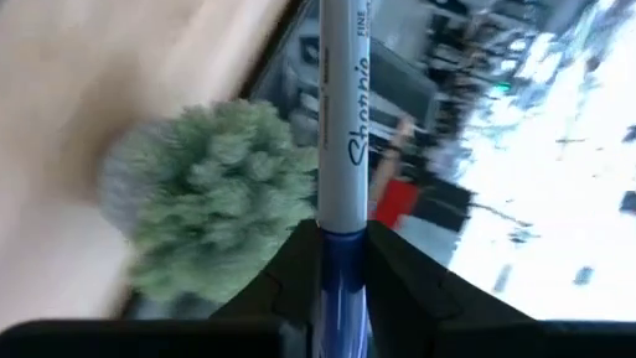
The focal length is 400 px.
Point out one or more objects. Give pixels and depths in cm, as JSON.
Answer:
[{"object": "grey-barrelled marker", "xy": [344, 105], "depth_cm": 9.5}]

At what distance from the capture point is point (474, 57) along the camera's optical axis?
14.877 feet

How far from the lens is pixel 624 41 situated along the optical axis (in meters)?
3.904

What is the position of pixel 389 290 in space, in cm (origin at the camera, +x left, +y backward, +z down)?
(-1.4, -7.8, 2.1)

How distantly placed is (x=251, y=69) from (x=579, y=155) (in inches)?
165.20

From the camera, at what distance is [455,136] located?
4.294m

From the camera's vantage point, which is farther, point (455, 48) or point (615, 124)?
point (455, 48)

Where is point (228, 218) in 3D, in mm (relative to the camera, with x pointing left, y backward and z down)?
(53, -236, 23)

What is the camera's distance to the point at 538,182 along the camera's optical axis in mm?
3896

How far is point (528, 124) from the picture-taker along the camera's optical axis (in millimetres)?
3975

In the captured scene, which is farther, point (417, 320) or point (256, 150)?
point (256, 150)

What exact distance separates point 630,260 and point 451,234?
1436mm

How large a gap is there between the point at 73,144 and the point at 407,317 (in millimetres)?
253

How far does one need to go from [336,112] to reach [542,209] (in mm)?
4287

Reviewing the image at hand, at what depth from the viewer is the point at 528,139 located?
3969 mm

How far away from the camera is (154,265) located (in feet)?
0.756

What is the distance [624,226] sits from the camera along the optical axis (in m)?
3.523
